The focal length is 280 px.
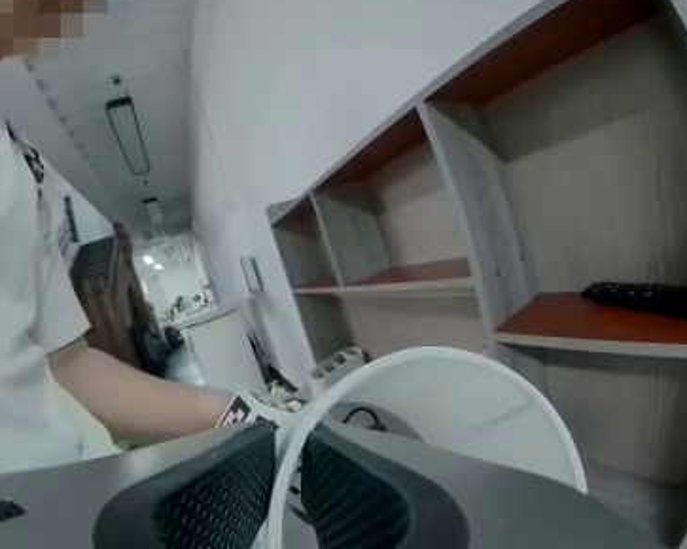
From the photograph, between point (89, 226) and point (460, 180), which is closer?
point (460, 180)

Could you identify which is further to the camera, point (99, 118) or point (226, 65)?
point (99, 118)

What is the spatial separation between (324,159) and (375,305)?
41.9cm

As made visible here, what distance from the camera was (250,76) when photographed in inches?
38.40

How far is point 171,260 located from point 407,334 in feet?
13.359

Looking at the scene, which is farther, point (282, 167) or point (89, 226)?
point (89, 226)

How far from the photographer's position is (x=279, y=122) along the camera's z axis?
0.901m

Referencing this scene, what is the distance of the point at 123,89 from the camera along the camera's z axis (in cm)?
170.1

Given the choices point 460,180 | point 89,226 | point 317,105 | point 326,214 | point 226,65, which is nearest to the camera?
point 460,180

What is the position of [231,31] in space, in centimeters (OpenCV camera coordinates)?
(-45.8, -109.2, 98.4)

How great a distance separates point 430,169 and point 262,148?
2.783 feet

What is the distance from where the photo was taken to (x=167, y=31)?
1404 mm

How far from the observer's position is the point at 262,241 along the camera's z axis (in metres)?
1.468

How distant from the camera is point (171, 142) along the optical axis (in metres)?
2.686

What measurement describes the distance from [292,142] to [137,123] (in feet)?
6.209

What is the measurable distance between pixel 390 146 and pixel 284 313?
3.935 ft

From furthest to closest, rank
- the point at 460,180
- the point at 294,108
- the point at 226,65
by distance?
the point at 226,65 > the point at 294,108 > the point at 460,180

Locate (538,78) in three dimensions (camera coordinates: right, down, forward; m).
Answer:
(0.247, -0.237, 0.286)

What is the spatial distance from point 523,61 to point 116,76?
265.3 centimetres

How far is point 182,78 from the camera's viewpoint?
1.920 m

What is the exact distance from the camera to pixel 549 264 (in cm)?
36.1

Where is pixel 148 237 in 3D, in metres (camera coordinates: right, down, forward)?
(-2.843, -0.558, 3.594)

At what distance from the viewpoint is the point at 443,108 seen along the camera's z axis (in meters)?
0.315
